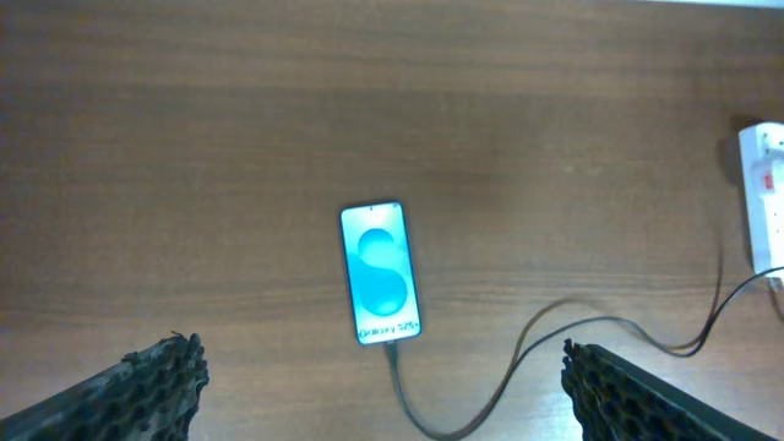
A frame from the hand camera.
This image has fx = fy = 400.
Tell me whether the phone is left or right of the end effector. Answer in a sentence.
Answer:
For the phone, it's left.
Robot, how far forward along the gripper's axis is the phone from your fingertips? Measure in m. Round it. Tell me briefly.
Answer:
0.32 meters or so.
